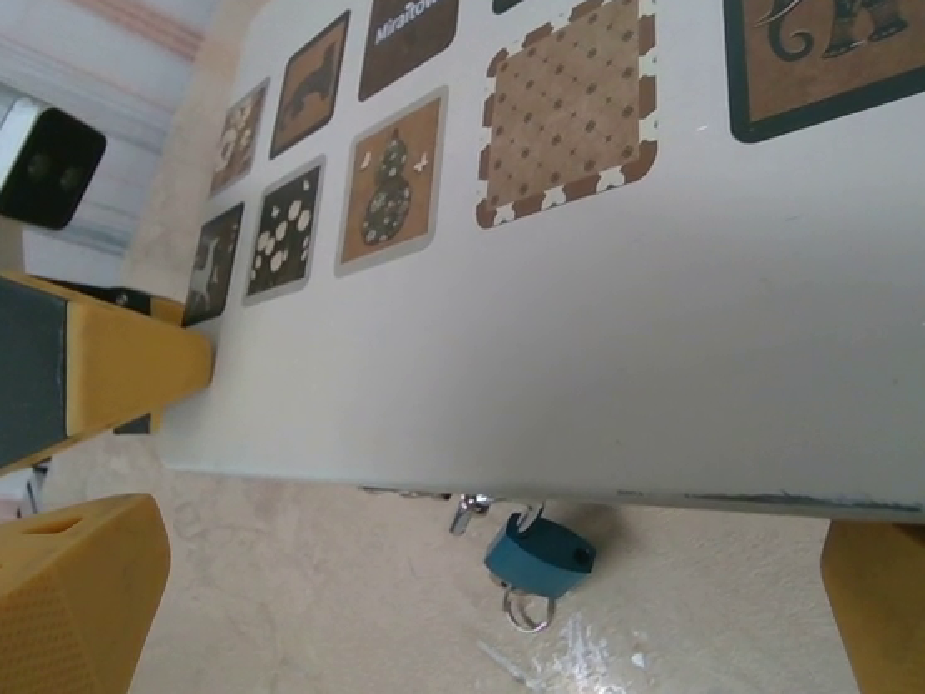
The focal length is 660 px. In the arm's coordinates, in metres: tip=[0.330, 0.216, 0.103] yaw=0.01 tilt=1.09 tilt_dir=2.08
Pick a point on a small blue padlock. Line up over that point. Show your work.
Small blue padlock: pixel (543, 560)
Spot straight below the gripper: (758, 549)
Gap right in the picture ≈ -0.049 m
Gap up in the picture ≈ -0.002 m
Picture right, in the arm's axes = (cos(yaw), sin(yaw)) = (cos(0.01), sin(0.01)) = (1.000, 0.010)
Picture up, in the arm's axes = (-sin(yaw), cos(yaw)) = (-0.010, 1.000)
Move = gap right · picture right + gap up · picture up = -0.049 · (1.000, 0.010) + (-0.002) · (-0.010, 1.000) = (-0.049, -0.002) m
Goal = tip + move = (0.330, 0.216) + (-0.049, -0.002) = (0.281, 0.214) m
Length of the move = √((-0.049)² + (-0.002)²) = 0.049 m
Already lined up (within 0.02 m)? 0.049 ≥ 0.02, so no
